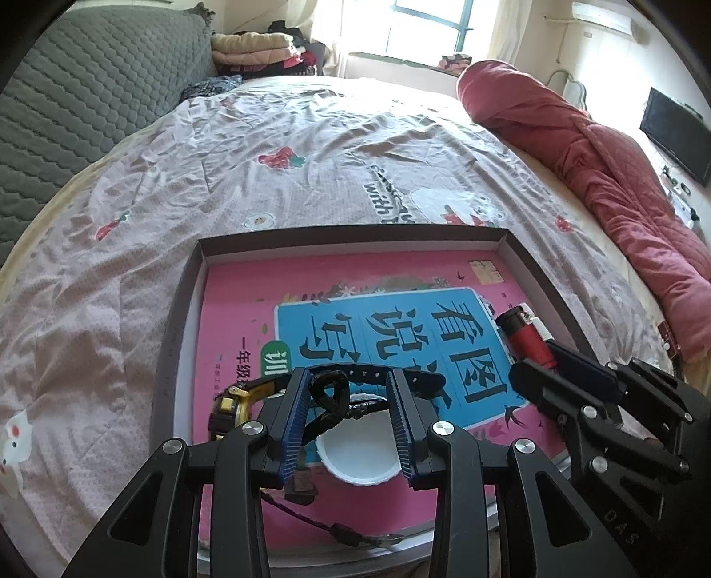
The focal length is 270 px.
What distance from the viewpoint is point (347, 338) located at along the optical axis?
0.183m

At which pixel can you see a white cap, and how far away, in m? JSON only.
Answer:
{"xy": [360, 454], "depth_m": 0.124}

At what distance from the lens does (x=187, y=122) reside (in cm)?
44.2

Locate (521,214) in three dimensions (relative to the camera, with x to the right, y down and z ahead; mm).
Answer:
(252, -134, 333)

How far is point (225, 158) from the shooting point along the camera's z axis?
34.4cm

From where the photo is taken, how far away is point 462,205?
338 millimetres

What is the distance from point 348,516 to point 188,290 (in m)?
0.178

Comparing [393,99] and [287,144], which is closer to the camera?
[287,144]

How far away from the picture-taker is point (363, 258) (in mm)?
233

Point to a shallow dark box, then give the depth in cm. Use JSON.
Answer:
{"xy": [178, 320], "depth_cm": 15.3}

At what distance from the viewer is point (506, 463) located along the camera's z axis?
62 mm

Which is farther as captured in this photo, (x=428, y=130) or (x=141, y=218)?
(x=428, y=130)

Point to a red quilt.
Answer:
(578,147)

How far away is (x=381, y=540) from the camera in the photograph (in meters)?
0.102

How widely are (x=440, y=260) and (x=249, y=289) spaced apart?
16.8 cm

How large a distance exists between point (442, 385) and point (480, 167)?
0.428 meters

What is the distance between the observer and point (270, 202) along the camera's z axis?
29.0 cm

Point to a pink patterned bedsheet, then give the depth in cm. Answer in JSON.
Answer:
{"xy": [311, 156], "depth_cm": 36.8}

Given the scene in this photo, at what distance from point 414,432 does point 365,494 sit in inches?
3.01

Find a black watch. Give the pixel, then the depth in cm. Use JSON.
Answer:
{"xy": [426, 382], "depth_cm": 15.3}

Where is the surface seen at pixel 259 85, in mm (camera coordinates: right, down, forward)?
(-416, -994, 896)

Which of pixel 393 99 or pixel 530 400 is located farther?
pixel 393 99

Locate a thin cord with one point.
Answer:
(338, 529)
